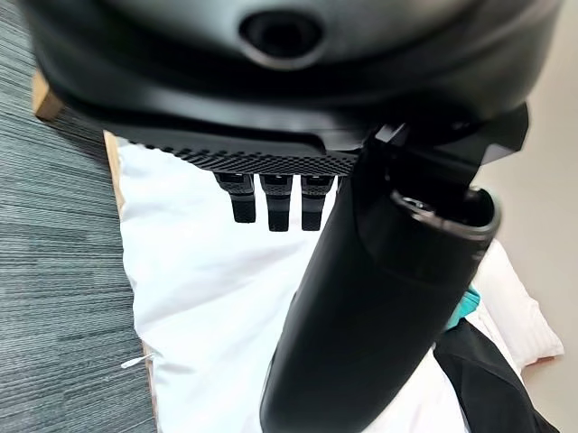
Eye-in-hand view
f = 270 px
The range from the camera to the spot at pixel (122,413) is 57.6 cm.
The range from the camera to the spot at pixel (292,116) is 5.5 cm.
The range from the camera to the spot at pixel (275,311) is 25.0 cm.
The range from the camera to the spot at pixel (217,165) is 9.4 cm.
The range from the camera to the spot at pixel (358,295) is 6.1 cm.
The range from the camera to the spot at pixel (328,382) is 7.8 cm.
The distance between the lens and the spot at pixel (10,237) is 55.4 cm.
